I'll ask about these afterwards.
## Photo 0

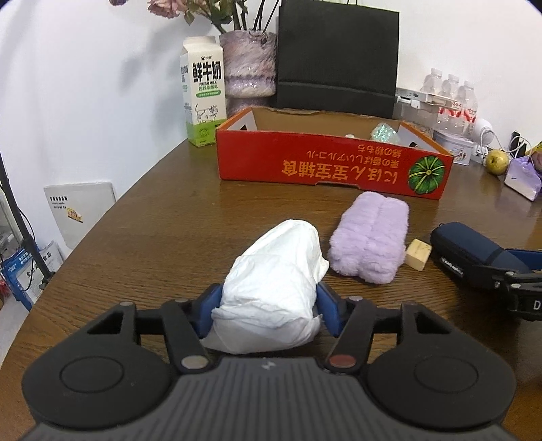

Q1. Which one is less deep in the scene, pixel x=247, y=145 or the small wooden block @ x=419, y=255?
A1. the small wooden block @ x=419, y=255

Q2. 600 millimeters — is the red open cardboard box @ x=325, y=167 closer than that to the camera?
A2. yep

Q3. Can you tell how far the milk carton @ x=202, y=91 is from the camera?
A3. about 427 millimeters

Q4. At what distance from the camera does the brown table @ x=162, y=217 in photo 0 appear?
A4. about 268 millimeters

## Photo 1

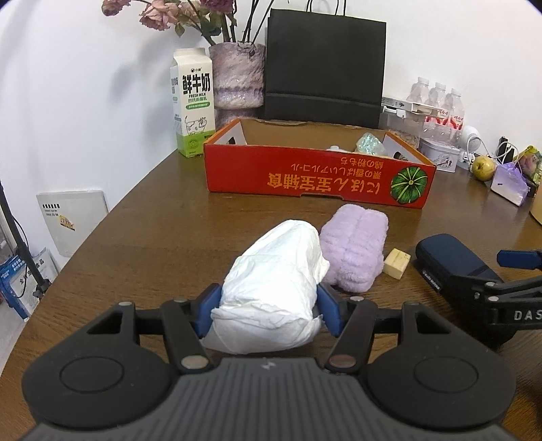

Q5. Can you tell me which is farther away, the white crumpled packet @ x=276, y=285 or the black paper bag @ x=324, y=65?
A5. the black paper bag

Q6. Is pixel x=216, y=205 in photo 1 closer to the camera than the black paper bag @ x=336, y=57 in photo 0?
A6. yep

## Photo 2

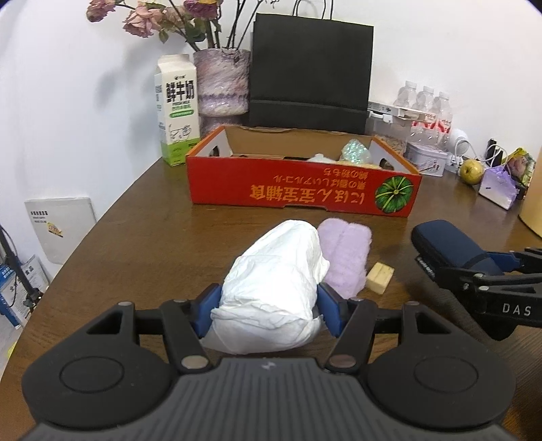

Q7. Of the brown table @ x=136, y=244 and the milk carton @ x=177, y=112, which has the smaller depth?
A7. the brown table

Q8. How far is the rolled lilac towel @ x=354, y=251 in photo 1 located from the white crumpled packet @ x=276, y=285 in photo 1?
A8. about 83 millimeters

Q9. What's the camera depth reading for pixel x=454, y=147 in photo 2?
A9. about 562 millimeters

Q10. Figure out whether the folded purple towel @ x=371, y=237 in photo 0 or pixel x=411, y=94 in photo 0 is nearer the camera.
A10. the folded purple towel @ x=371, y=237 in photo 0

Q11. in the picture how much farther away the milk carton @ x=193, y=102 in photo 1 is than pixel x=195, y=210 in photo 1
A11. about 128 millimeters

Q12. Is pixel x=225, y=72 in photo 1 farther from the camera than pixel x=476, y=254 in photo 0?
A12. yep

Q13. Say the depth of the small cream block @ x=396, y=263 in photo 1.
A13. about 215 millimeters

